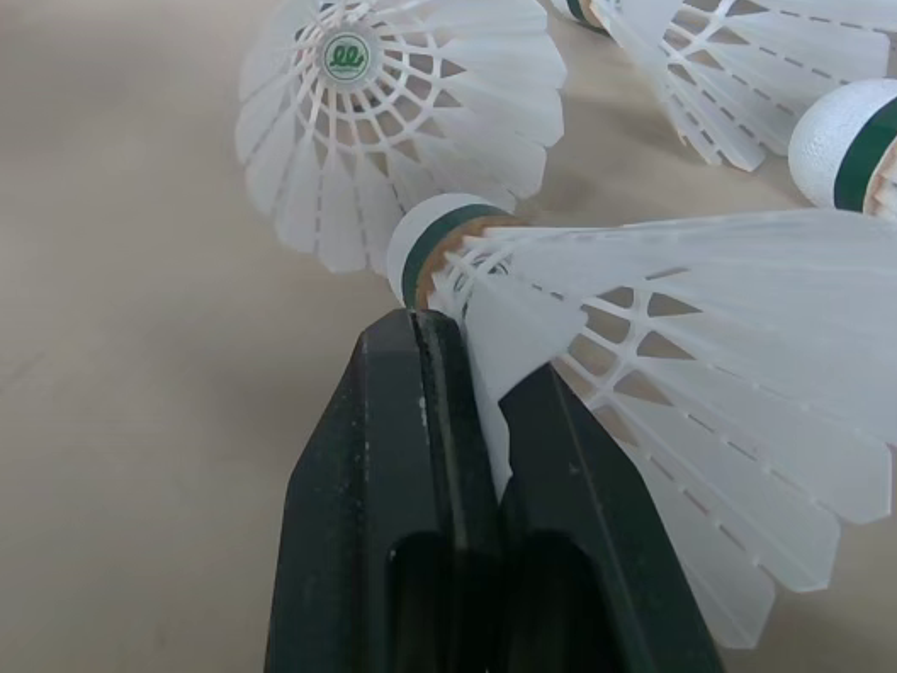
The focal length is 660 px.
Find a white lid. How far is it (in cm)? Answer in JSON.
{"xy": [833, 121], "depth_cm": 11.7}
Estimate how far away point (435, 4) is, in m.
0.143
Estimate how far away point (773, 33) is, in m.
0.140
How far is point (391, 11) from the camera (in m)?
0.143
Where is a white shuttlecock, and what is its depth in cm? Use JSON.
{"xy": [400, 85], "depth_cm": 14.8}
